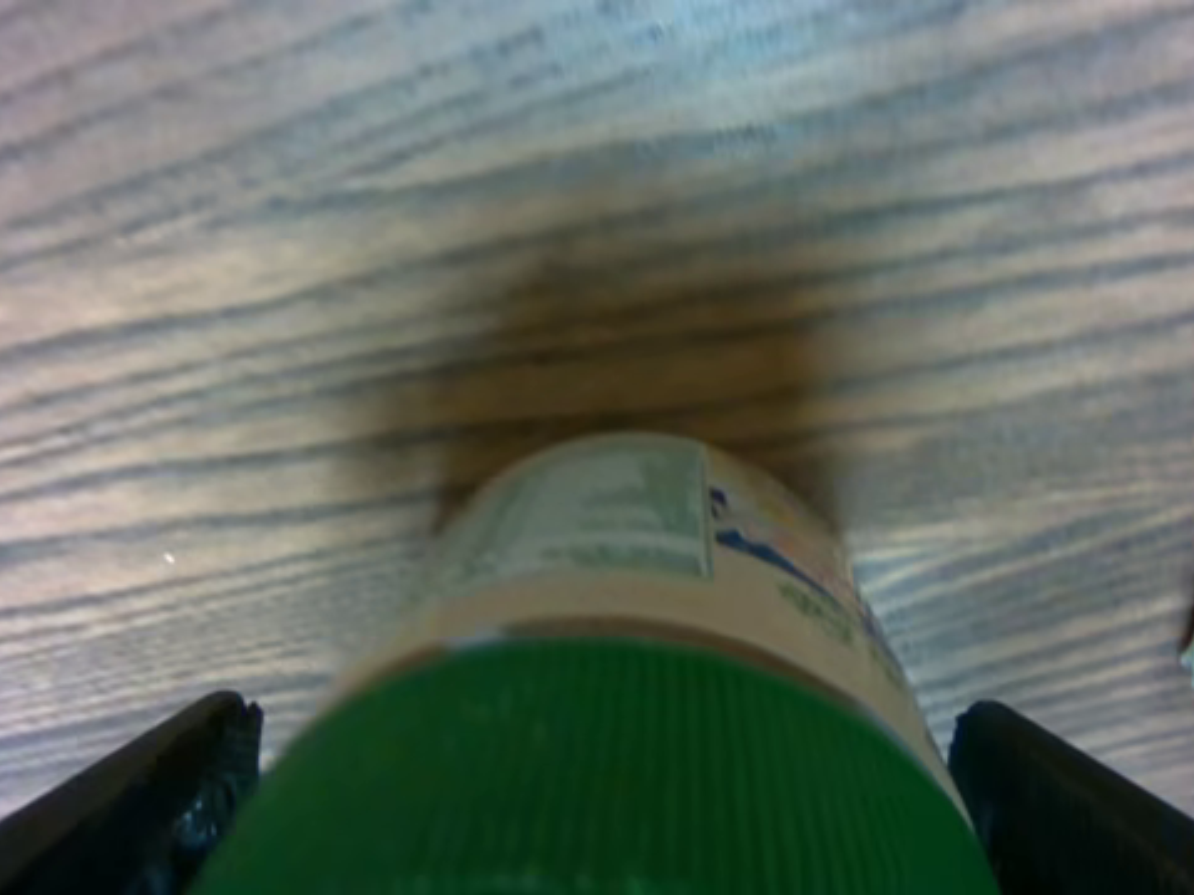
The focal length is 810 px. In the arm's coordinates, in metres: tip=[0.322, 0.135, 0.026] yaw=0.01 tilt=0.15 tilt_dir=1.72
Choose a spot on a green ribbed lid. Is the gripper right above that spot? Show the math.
Green ribbed lid: at (613, 722)
Where the gripper would land: (631, 606)
Error right in the picture ≈ 0.000 m
Error up in the picture ≈ 0.022 m, after correcting for the viewing angle (in raw pixels, the point is below the landing spot)
Picture right, in the arm's axes = (cos(yaw), sin(yaw)) = (cos(0.01), sin(0.01)) = (1.000, 0.010)
Picture up, in the arm's axes = (-sin(yaw), cos(yaw)) = (-0.010, 1.000)
Move = error right × picture right + error up × picture up = 0.000 × (1.000, 0.010) + 0.022 × (-0.010, 1.000) = (0.000, 0.022) m
Target = tip + move = (0.322, 0.135) + (0.000, 0.022) = (0.322, 0.157) m
Length of the move = √(0.000² + 0.022²) = 0.022 m
Lined up (within 0.02 m)? 0.022 ≥ 0.02, so no
